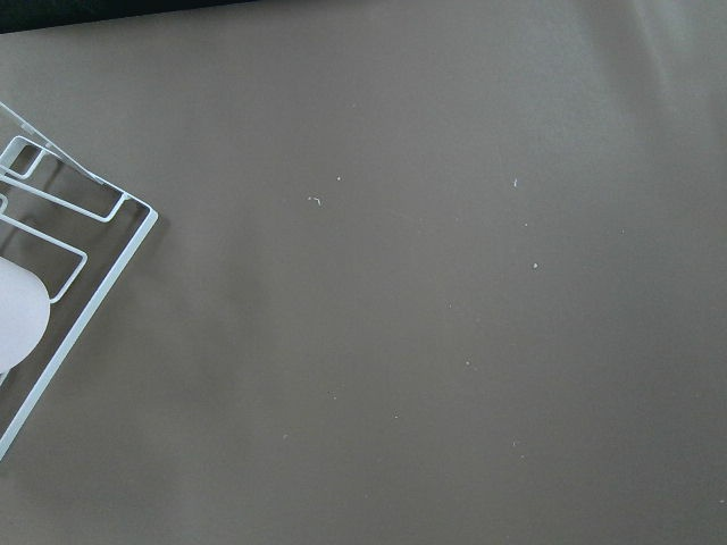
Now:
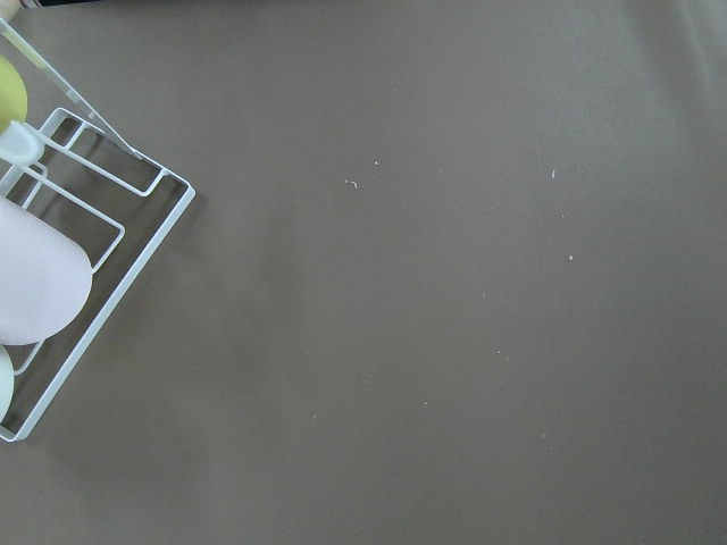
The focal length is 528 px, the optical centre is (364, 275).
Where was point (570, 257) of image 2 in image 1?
[535, 265]
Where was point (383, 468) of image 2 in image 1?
[355, 485]
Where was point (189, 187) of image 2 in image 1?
[151, 211]
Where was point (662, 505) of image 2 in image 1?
[635, 509]
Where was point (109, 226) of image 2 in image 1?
[71, 254]
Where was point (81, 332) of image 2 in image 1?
[45, 361]
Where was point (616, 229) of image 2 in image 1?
[579, 236]
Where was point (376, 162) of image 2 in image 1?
[339, 178]
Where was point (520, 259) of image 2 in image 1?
[485, 269]
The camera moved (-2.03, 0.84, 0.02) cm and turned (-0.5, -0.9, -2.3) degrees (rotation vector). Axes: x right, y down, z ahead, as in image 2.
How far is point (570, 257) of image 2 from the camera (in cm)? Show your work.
Match in image 1: (535, 265)
Lens distortion: small
Without the rotation = (535, 265) rotated by (0.5, 0.9, 2.3) degrees = (545, 267)
Shift in x = 545 - 570 = -25 px
Pixels from centre = 545 - 364 = 181 px
Depth = (focal length * move right - pixels from centre * move ahead) / shift = (528 * (-2.03) - 181 * 0.02) / (-25) = (-1071.84 - 3.62) / (-25) = -1075.46 / (-25) = 43.0 cm
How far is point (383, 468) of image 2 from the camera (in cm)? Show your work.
Match in image 1: (355, 485)
Lens distortion: small
Without the rotation = (355, 485) rotated by (0.5, 0.9, 2.3) degrees = (355, 479)
Shift in x = 355 - 383 = -28 px
Pixels from centre = 355 - 364 = -9 px
Depth = (focal length * move right - pixels from centre * move ahead) / shift = (528 * (-2.03) - (-9) * 0.02) / (-28) = (-1071.84 - (-0.18)) / (-28) = -1071.66 / (-28) = 38.3 cm
